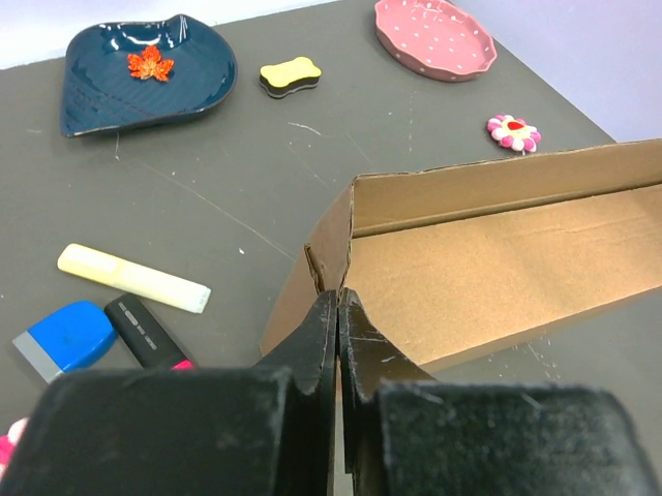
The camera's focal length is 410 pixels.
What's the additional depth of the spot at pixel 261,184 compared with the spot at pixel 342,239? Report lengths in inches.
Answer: The gap is 11.0 inches.
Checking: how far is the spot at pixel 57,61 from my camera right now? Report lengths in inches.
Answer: It's roughly 16.7 inches from the lens.
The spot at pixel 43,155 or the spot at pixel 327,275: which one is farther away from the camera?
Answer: The spot at pixel 43,155 is the more distant one.
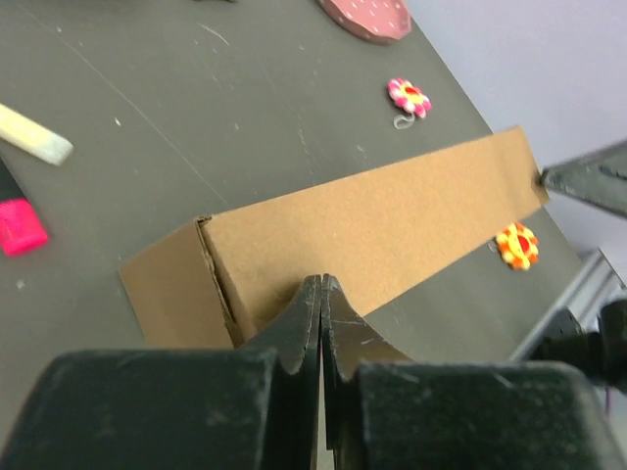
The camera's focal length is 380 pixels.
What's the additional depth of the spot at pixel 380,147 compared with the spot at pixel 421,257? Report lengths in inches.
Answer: The gap is 12.4 inches.
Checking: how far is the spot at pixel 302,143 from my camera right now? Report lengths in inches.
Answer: It's roughly 17.3 inches from the lens.
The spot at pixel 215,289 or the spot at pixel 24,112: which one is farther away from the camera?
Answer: The spot at pixel 24,112 is the more distant one.
